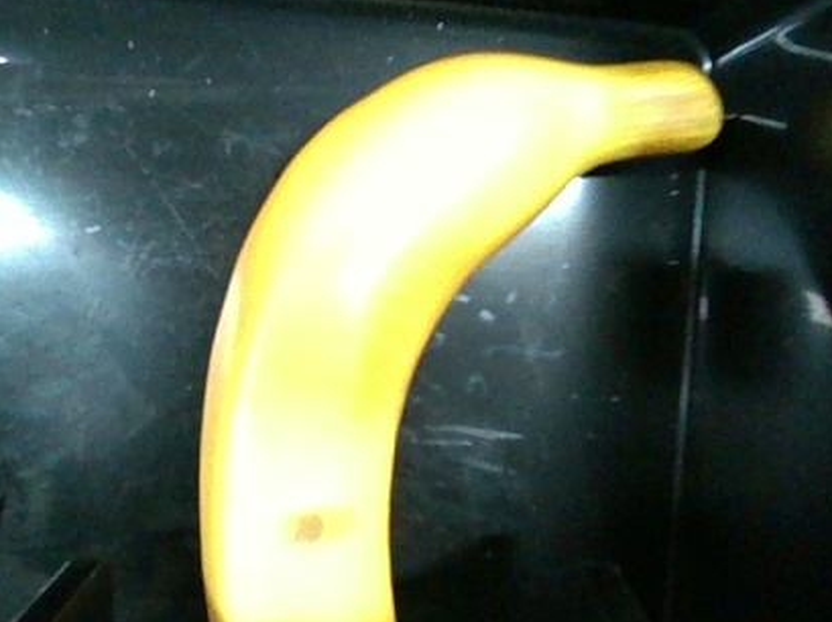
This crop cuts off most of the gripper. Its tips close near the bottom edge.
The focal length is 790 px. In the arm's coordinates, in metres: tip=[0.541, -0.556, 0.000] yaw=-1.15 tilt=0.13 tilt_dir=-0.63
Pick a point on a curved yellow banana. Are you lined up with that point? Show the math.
Curved yellow banana: pixel (420, 179)
Going straight down, the gripper lands at: (343, 607)
Error right in the image ≈ 0.013 m
Error up in the image ≈ 0.084 m
Image right, in the arm's axes = (cos(yaw), sin(yaw)) = (cos(-1.15), sin(-1.15)) = (0.408, -0.913)
Image up, in the arm's axes = (-sin(yaw), cos(yaw)) = (0.913, 0.408)
Move = error right × image right + error up × image up = 0.013 × (0.408, -0.913) + 0.084 × (0.913, 0.408) = (0.082, 0.022) m
Goal = tip + move = (0.541, -0.556) + (0.082, 0.022) = (0.623, -0.534) m
Length of the move = √(0.082² + 0.022²) = 0.085 m
Lined up (within 0.02 m)? 0.085 ≥ 0.02, so no
